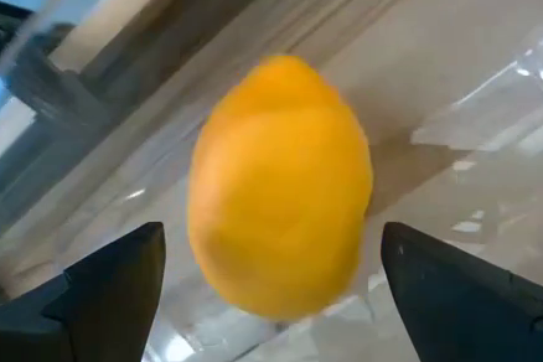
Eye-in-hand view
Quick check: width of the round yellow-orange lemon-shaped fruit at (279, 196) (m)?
about 0.048 m
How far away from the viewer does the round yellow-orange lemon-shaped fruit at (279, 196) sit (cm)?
about 10.3 cm
